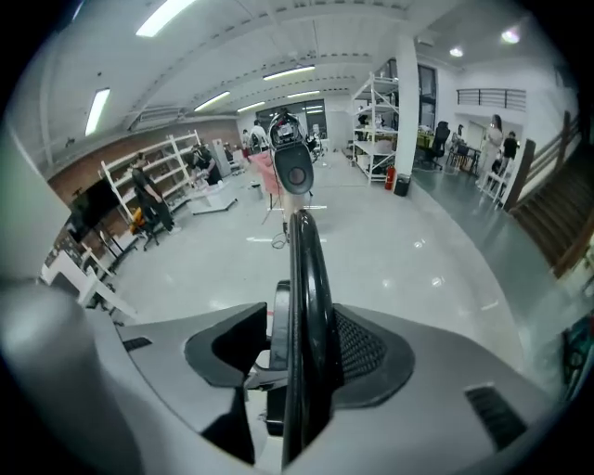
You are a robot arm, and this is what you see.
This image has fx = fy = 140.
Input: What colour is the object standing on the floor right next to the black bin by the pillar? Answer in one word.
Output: Red
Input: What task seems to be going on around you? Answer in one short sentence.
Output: People seem to be working or standing around in a workshop, with no clear handling task under way.
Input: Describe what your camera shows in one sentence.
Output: A fisheye view over grey and black equipment shows a bright, open workshop with a pale shiny floor, white shelving, several people in the background and a staircase on the right.
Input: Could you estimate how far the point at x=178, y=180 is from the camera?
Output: 10.8 feet.
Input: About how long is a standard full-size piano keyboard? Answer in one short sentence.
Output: A full 88-key piano keyboard is about 1.2 metres long.
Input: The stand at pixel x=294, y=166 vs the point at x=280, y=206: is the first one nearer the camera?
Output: Yes.
